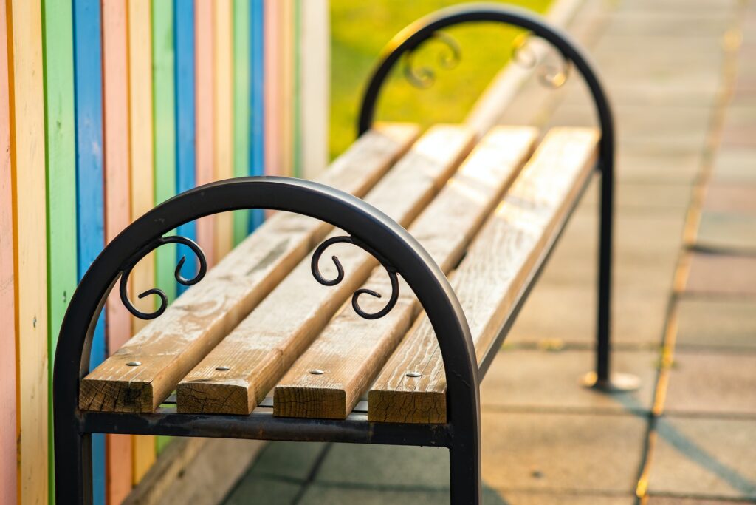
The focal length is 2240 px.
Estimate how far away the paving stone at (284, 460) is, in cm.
606.6
